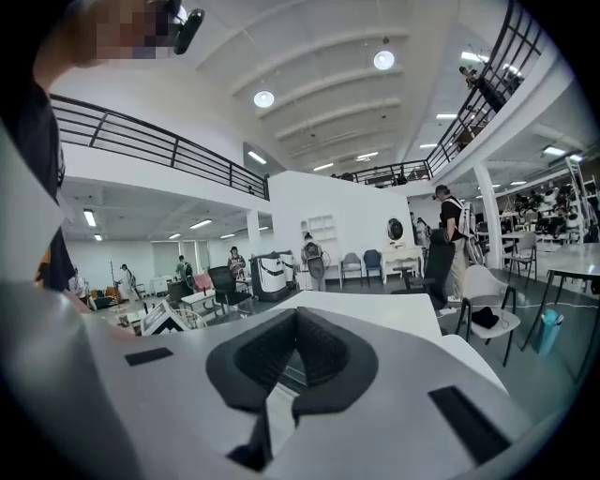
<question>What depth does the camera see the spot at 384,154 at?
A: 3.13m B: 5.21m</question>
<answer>B</answer>
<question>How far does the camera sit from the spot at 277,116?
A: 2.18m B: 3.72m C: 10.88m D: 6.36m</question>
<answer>B</answer>
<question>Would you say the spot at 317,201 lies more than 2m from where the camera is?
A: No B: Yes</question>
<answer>B</answer>
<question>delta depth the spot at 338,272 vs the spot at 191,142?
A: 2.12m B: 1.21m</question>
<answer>B</answer>
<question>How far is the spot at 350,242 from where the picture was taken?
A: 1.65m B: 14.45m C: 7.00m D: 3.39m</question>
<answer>D</answer>
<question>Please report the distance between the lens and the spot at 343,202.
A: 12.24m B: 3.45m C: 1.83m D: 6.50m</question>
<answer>B</answer>
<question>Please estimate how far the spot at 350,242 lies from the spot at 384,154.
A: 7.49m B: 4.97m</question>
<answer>B</answer>
